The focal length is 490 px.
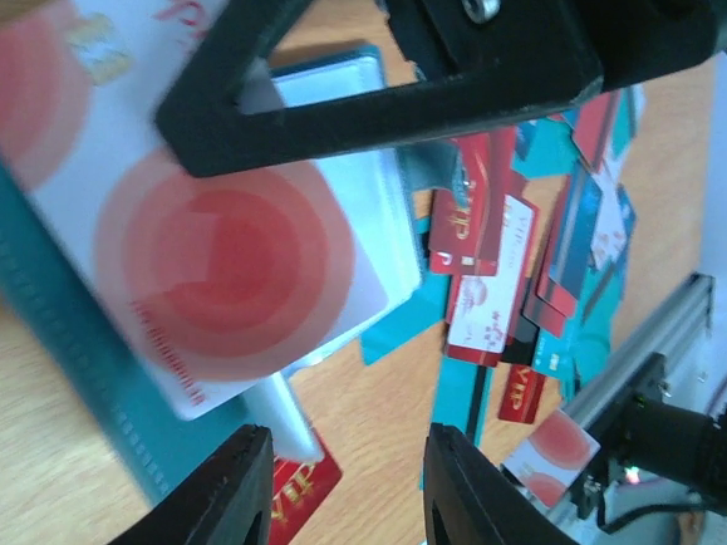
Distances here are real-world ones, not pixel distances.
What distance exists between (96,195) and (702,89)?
0.617m

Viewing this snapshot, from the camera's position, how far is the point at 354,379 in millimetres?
212

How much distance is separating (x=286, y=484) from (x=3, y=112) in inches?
6.19

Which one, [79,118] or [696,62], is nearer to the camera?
[696,62]

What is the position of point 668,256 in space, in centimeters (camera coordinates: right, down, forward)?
(31.4, -1.6, 51.5)

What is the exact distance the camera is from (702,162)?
1.834 feet

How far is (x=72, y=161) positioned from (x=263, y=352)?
5.5 centimetres

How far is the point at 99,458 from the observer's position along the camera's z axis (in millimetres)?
141

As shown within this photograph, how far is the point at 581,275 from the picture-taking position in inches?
13.84

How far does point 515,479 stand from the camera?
1.133 feet

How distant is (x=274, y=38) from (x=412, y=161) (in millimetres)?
113

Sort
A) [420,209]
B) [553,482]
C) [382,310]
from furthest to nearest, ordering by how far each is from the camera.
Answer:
[553,482] → [420,209] → [382,310]

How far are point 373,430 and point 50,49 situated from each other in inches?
7.39

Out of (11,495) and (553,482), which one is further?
(553,482)

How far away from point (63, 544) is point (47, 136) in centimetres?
11.6

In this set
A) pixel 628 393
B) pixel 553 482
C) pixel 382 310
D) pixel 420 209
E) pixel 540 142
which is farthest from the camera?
pixel 628 393

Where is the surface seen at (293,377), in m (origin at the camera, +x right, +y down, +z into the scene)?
(-0.027, 0.040, 0.188)

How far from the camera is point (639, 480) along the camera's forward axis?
0.481 m

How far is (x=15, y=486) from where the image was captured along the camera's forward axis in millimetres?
126

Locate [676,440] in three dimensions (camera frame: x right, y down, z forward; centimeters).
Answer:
(25.6, 13.8, 40.8)

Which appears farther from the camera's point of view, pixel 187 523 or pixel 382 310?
pixel 382 310

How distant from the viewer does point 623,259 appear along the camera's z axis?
1.365ft

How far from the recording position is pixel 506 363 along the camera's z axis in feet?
0.988
